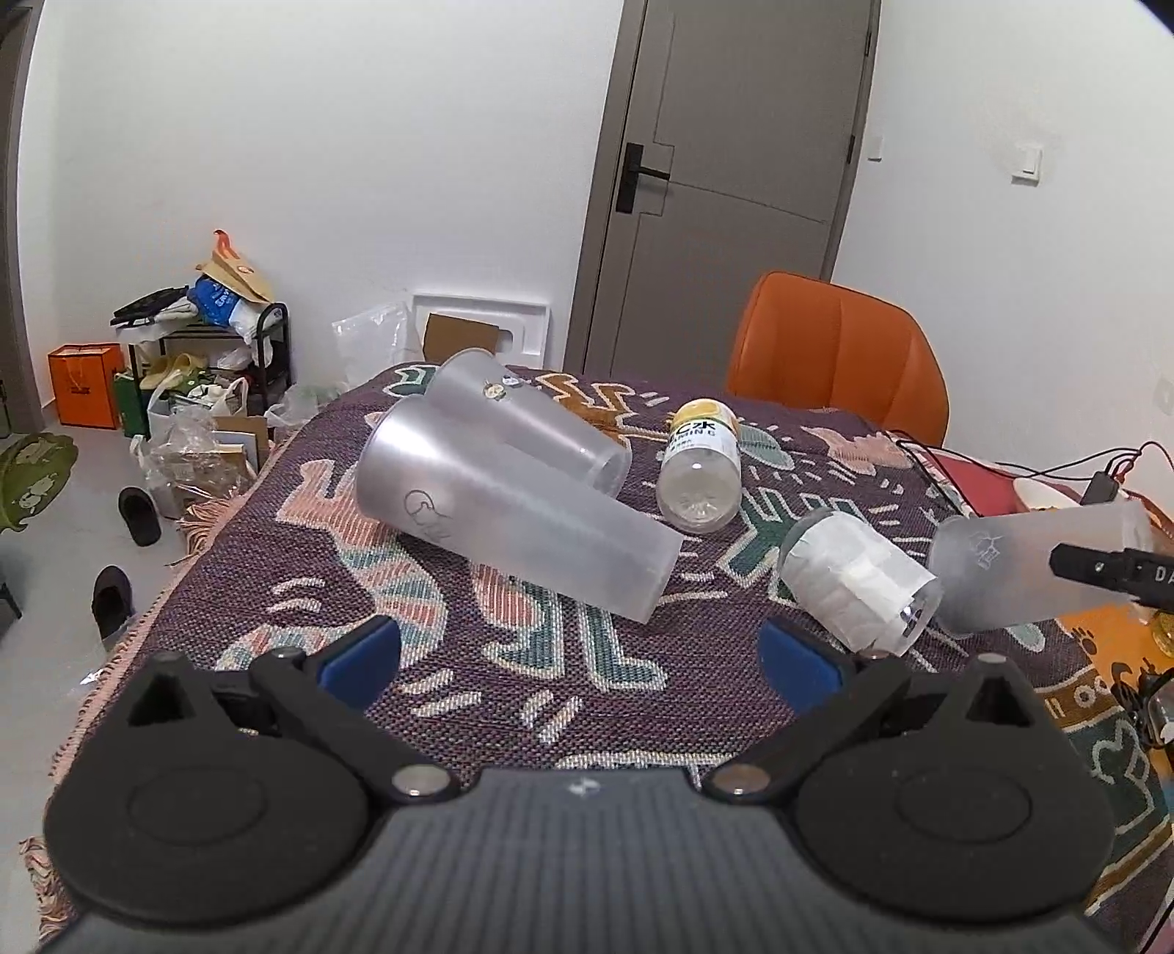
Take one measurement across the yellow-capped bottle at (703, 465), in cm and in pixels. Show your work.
Actual span ≈ 5.7 cm
Endpoints: (660, 465), (740, 465)
Apparent span = 740 − 660 = 80 px
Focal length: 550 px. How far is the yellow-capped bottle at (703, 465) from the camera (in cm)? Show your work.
Distance = focal length × actual span / apparent span = 550 × 5.7 / 80 = 39.2 cm
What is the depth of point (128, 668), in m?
0.205
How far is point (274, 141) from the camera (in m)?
1.296
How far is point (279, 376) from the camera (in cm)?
163.1
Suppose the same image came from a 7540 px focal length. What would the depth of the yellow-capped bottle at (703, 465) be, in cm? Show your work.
Distance = focal length × actual span / apparent span = 7540 × 5.7 / 80 = 537.2 cm
